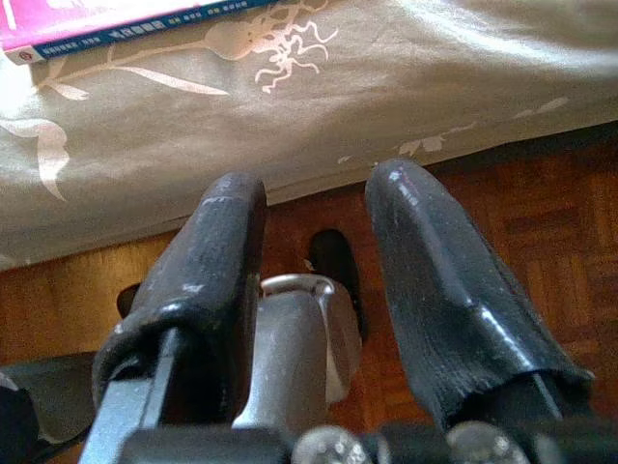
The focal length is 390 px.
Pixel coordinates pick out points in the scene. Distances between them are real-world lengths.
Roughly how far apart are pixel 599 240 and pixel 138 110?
82.4 cm

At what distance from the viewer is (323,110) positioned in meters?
0.255

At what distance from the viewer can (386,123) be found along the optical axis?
27.5 cm

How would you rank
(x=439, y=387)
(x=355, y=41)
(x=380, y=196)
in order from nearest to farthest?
1. (x=439, y=387)
2. (x=380, y=196)
3. (x=355, y=41)

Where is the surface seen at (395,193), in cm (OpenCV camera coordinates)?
(1.8, -0.7, 7.9)

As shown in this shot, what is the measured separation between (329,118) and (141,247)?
594 millimetres

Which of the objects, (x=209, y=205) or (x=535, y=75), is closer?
(x=209, y=205)

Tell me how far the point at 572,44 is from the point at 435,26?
9.0cm

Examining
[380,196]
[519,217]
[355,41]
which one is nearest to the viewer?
[380,196]

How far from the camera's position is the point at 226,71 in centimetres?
23.6

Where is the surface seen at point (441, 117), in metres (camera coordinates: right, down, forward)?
(0.101, -0.082, 0.283)

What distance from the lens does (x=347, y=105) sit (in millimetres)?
254

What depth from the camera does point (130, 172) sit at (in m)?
0.270

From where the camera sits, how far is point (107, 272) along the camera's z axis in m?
0.742

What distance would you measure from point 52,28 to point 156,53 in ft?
0.195

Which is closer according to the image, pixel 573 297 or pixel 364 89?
pixel 364 89

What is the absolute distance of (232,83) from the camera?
0.240 meters

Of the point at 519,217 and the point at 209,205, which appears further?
the point at 519,217

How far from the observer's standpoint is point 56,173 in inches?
10.52

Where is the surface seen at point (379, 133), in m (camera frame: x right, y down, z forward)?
(0.054, -0.071, 0.285)

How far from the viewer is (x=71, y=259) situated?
2.424 feet

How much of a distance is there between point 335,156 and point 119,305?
61.3 cm

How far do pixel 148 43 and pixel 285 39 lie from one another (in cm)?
8.2
